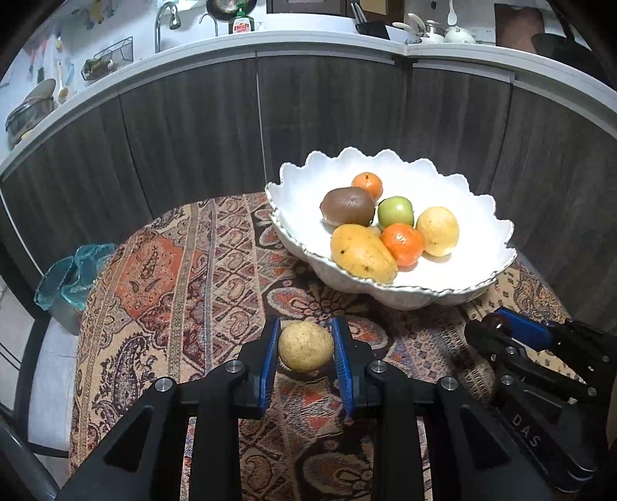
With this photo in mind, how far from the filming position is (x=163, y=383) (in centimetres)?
6.2

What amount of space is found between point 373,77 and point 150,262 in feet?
2.32

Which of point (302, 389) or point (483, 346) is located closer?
point (483, 346)

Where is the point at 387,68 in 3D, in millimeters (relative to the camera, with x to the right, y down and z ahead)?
(240, -568, 491)

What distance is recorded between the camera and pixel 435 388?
0.07 metres

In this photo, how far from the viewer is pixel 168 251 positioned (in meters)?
0.27

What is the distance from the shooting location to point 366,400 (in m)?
0.06

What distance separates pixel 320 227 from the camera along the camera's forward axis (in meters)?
0.28

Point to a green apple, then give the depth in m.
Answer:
(395, 212), 0.243 m

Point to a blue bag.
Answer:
[73, 278]

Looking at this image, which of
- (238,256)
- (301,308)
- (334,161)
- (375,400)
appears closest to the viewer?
(375,400)

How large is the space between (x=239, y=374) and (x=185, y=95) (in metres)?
0.68

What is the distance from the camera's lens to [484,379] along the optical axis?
14.2 centimetres

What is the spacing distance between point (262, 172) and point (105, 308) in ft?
1.89

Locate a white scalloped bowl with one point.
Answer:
[301,239]

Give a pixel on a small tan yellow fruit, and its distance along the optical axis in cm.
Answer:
(305, 346), 9.9 cm

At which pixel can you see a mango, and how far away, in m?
(363, 253), 0.202 m

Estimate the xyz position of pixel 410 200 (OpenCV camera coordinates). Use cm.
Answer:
(15.6, -9.2, 32.1)

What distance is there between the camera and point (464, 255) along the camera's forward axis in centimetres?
23.7

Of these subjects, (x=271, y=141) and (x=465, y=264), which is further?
(x=271, y=141)

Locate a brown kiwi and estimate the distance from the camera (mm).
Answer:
[348,206], 246 mm

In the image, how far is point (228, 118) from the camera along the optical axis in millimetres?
530

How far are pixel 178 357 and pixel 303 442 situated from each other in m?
0.12
